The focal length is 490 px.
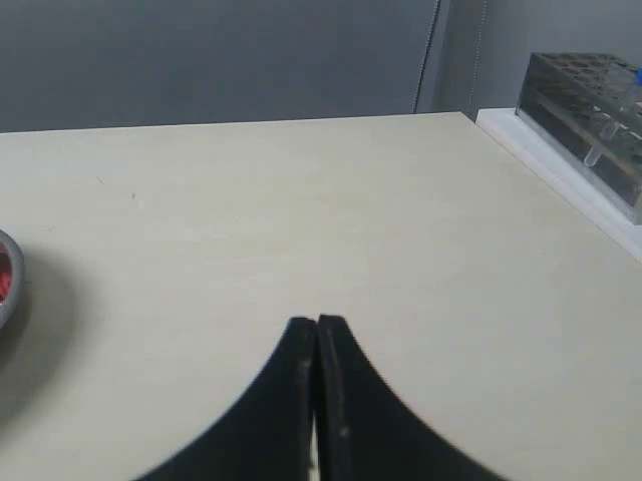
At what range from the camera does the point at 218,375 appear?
0.327 meters

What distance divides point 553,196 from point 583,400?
0.889 ft

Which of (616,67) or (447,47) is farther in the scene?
(447,47)

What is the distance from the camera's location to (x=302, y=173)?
1.833 feet

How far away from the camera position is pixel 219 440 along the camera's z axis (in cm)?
6.8

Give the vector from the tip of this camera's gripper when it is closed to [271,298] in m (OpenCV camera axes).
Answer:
(-0.037, 0.030, 0.269)

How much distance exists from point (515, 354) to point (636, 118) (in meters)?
0.306

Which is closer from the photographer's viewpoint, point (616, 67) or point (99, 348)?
point (99, 348)

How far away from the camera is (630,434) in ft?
1.002

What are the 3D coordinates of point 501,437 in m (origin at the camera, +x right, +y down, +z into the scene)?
(0.110, 0.132, 0.301)

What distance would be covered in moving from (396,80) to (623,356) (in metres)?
0.763

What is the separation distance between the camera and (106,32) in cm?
80.2

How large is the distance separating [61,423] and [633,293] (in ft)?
1.424

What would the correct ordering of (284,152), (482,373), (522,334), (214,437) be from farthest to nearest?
(284,152)
(522,334)
(482,373)
(214,437)

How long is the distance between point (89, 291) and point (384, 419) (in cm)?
36.3

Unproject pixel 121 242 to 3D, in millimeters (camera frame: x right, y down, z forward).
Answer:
(-174, 20, 438)

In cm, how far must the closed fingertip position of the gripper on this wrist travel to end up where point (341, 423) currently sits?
4.7

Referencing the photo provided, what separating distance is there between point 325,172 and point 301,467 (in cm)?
50.9

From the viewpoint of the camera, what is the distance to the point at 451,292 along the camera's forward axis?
407mm

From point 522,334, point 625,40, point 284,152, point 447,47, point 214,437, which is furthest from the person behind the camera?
point 447,47

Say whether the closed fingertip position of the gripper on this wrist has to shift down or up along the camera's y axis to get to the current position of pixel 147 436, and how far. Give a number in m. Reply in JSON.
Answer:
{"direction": "down", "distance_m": 0.094}

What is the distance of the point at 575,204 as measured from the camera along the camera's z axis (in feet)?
1.753

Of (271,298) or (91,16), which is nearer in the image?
(271,298)

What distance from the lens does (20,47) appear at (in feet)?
2.563

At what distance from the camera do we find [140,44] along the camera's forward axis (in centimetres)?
82.6

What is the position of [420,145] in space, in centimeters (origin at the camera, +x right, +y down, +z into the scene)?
(13.0, -9.4, 63.2)

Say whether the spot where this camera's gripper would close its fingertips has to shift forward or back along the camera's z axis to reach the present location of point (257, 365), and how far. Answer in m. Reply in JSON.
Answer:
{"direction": "forward", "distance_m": 0.216}
